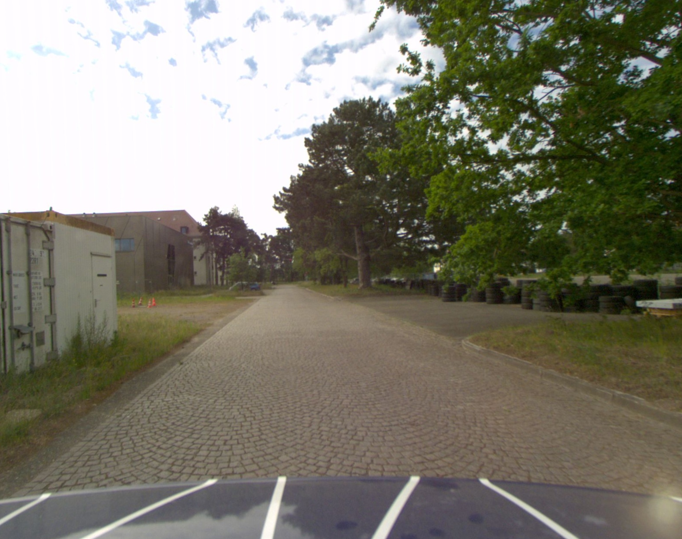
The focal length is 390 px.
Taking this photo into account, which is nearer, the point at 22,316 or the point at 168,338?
the point at 22,316

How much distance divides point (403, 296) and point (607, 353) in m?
22.5

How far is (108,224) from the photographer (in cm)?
4517

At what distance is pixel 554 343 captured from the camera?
8.24 meters

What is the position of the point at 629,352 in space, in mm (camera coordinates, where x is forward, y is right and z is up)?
(7179, 4592, -1368)

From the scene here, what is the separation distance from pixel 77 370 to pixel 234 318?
10.1 metres

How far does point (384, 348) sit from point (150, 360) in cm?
521

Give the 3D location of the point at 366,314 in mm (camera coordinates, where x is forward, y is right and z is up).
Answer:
(17703, 977, -2009)

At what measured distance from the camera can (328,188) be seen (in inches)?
1277

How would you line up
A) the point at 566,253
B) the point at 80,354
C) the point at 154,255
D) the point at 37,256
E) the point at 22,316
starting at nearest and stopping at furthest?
the point at 22,316 < the point at 37,256 < the point at 80,354 < the point at 566,253 < the point at 154,255

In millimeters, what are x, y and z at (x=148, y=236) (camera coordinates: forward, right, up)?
(47031, -24742, 4270)

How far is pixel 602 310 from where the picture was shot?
14.9m

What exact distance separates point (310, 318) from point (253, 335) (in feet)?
17.1

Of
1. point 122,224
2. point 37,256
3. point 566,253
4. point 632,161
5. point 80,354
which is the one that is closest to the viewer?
point 37,256

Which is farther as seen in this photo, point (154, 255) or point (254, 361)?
point (154, 255)

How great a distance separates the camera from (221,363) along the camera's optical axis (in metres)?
7.47

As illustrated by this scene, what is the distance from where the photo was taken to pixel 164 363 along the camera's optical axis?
741cm

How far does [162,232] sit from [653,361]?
5544cm

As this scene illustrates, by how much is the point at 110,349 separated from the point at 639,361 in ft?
29.4

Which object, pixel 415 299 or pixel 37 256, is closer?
pixel 37 256

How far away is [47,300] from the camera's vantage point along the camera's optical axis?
19.8ft

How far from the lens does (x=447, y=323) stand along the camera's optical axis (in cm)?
1362

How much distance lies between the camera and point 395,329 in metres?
12.9
